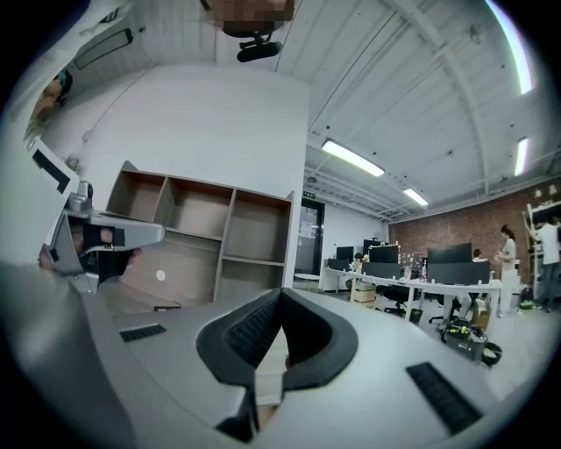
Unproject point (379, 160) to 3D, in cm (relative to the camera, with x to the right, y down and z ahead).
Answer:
(192.5, -124.2, 212.2)

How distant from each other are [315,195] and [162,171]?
344.3cm

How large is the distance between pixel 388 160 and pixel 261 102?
259.4 centimetres

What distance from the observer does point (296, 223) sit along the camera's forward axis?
28.63 inches

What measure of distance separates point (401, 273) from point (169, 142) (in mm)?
3003

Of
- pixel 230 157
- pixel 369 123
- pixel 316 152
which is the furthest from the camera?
pixel 316 152

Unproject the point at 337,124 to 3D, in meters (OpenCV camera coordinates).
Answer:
(0.835, -1.507, 1.635)

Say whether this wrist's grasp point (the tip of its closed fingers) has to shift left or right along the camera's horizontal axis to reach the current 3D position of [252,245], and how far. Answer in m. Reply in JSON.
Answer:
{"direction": "left", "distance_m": 0.133}

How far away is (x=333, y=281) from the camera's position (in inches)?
137.74

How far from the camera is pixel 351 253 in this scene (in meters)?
2.828

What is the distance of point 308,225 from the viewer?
364.1 centimetres

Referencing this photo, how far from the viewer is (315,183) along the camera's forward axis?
10.882 feet

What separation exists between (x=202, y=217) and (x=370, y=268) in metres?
2.677

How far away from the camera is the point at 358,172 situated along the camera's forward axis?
2598 millimetres

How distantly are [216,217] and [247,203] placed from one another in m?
0.167

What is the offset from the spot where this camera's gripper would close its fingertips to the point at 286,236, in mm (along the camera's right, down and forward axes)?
(26, 3, 466)

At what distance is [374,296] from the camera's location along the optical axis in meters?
2.260

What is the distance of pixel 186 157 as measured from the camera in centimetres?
60.6

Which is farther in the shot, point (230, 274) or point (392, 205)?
point (392, 205)

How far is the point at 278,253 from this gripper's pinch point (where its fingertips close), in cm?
52.2

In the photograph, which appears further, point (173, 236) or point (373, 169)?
point (373, 169)

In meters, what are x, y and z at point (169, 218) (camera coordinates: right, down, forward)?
(-0.538, -0.023, 0.522)

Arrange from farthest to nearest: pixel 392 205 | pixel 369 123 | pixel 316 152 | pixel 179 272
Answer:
1. pixel 392 205
2. pixel 316 152
3. pixel 369 123
4. pixel 179 272

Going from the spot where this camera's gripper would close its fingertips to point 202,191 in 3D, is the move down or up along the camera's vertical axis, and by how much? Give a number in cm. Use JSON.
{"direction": "up", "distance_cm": 20.8}

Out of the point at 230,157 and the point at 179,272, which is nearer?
the point at 179,272

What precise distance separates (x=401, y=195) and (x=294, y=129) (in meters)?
3.906

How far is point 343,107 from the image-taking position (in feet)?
4.432
